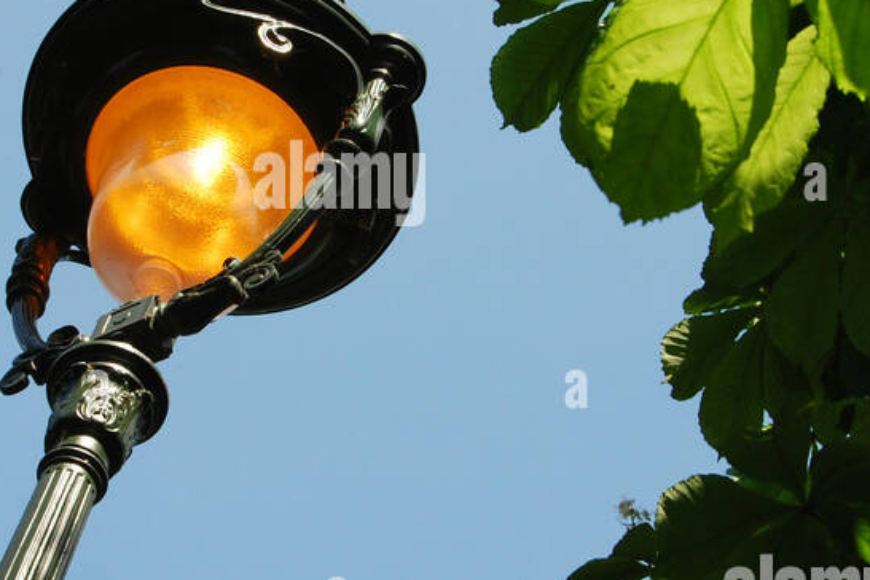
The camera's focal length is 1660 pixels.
<question>the orange glass globe at [188, 176] broader than 0.19 m</question>
<answer>yep</answer>
